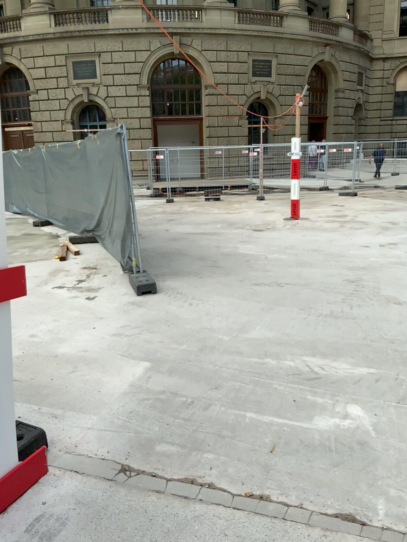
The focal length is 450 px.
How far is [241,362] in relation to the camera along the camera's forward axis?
3639 mm

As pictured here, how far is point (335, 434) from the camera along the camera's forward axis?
268 centimetres

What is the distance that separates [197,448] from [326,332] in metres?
2.06

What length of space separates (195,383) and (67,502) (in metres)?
1.34

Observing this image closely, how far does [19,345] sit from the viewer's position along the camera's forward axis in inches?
159

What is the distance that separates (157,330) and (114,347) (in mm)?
503

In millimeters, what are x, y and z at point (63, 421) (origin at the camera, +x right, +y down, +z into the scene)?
(-897, 970, 2875)

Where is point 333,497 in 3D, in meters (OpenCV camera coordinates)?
(0.62, 1.10, 2.18)

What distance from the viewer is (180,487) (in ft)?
7.37

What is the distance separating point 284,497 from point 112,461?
931 millimetres

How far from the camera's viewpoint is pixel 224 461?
2.45 m

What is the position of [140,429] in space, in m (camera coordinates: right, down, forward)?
(-0.40, 0.99, 2.77)

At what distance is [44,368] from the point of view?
11.8 feet

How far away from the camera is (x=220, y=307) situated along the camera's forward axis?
4.93 metres

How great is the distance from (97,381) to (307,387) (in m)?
1.54

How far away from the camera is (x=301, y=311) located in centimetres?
477

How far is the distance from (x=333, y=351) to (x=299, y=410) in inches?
39.9

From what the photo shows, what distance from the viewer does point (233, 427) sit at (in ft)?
9.07
